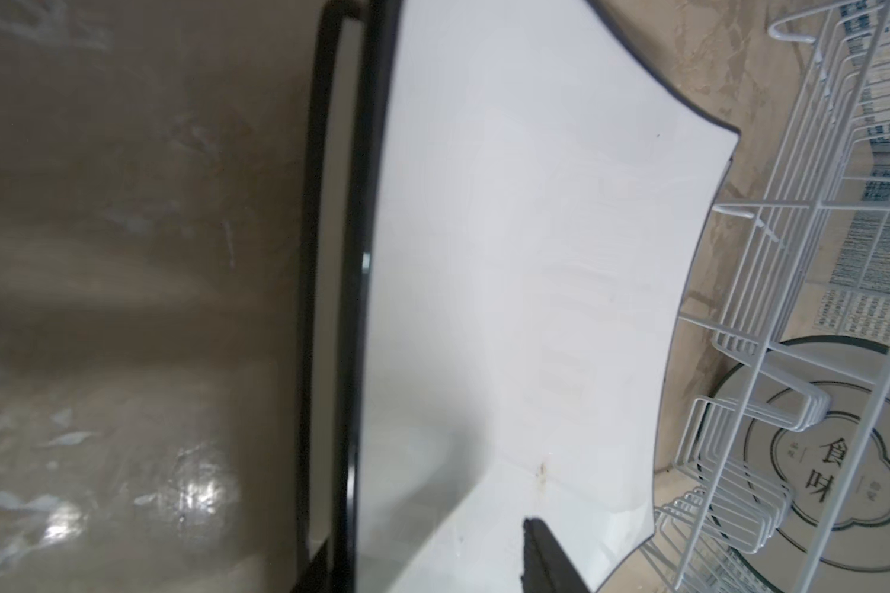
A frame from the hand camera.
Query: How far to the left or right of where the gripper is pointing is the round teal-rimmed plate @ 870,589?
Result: From here, 307 millimetres right.
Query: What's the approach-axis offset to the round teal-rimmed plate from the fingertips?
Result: About 107 millimetres, forward only.
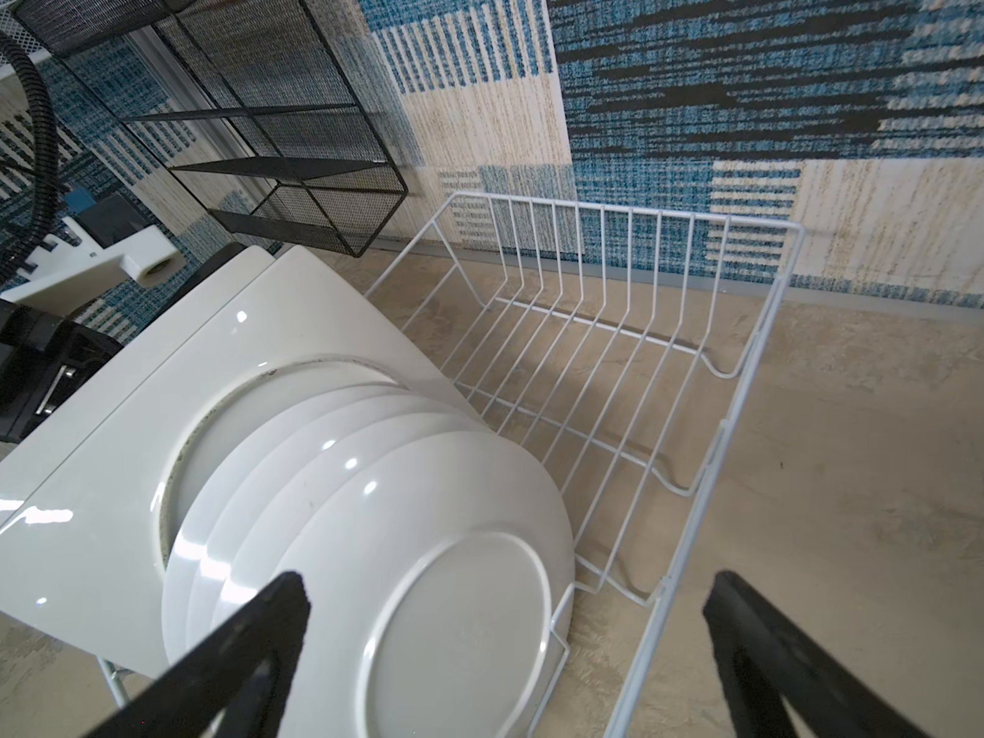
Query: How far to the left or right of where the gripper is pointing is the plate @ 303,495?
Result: From here, 96 millimetres left.
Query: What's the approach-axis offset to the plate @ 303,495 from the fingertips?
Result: About 91 millimetres, forward only.
